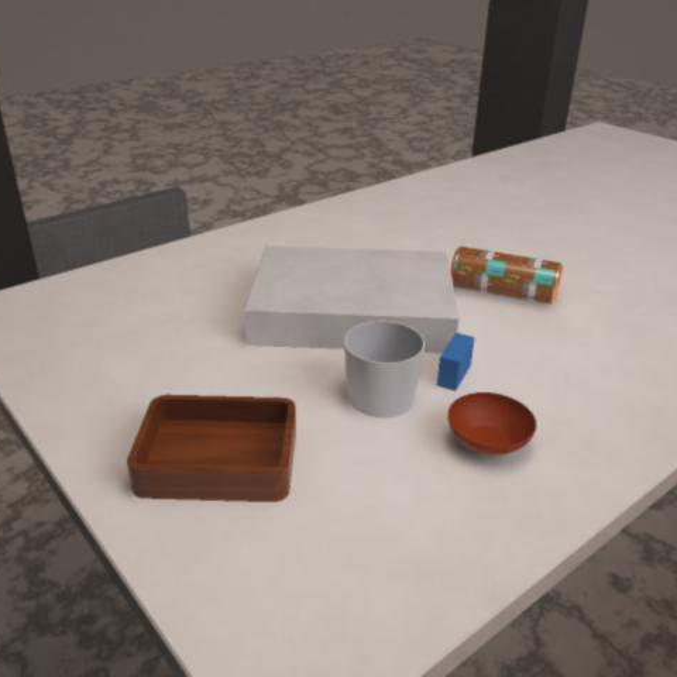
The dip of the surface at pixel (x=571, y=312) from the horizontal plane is 0 degrees.
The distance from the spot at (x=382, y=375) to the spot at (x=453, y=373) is 0.097 m.
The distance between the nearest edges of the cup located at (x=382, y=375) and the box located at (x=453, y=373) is 0.024 m.
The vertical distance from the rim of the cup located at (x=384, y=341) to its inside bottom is 0.062 m.
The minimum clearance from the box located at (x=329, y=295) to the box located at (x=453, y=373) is 0.015 m.
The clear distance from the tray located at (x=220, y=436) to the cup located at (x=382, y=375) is 0.063 m.
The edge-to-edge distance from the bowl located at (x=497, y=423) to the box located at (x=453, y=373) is 0.042 m.
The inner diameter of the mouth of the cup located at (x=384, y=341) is 0.076 m.
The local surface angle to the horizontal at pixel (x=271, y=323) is 90 degrees.
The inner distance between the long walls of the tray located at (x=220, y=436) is 0.091 m.
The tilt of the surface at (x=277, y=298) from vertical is 90 degrees.
